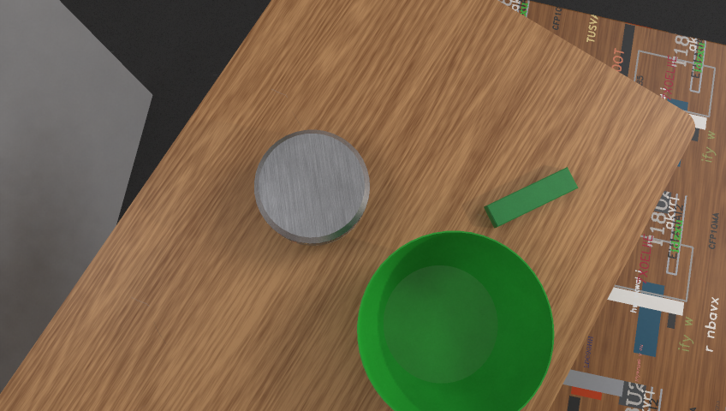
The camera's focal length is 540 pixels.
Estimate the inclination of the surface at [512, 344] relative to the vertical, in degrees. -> 32
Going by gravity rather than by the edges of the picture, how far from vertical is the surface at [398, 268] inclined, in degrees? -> 31
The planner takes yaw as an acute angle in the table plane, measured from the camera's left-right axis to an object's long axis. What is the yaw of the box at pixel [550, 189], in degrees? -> 25
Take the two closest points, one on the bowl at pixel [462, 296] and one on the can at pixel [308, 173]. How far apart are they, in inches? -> 1.5
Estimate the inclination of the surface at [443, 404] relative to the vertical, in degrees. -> 28
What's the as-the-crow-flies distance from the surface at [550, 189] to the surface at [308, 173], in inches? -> 7.5
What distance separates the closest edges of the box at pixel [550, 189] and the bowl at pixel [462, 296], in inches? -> 1.3
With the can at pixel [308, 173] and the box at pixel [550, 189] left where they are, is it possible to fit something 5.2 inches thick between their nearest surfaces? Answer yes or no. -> No.
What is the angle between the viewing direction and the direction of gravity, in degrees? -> 8
